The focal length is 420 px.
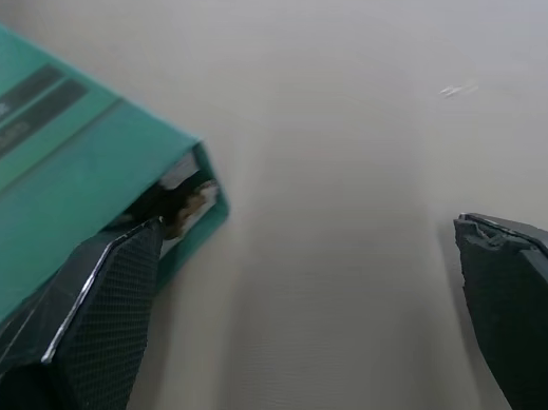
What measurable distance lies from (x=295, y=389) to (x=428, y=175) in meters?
0.070

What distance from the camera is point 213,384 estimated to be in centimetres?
10.0

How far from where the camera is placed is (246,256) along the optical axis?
0.116 metres

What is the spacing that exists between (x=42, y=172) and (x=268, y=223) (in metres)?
0.060

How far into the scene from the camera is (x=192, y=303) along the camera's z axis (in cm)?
11.1

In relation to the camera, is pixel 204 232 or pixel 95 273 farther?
pixel 204 232

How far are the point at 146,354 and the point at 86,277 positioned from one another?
1.86 inches

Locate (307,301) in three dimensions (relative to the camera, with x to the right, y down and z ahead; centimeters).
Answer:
(0.8, 2.5, 10.7)

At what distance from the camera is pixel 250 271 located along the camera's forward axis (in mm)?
114

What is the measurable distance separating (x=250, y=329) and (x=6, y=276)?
56 millimetres

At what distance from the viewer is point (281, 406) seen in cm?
9.6

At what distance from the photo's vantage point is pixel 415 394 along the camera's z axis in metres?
0.093

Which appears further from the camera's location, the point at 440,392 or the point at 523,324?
the point at 440,392

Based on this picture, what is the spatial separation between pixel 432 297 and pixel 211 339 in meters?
0.056

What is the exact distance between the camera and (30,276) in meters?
0.084

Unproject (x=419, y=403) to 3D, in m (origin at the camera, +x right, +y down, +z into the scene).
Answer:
(0.032, 0.043, 0.092)

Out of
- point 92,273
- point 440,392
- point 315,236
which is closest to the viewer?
point 92,273

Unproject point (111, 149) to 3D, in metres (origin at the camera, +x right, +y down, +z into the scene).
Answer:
(-0.041, -0.014, 0.102)

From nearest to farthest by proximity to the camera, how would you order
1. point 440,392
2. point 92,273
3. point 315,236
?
point 92,273
point 440,392
point 315,236

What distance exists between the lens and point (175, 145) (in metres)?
0.100

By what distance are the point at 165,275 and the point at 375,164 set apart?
0.226 feet

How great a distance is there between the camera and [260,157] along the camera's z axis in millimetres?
132
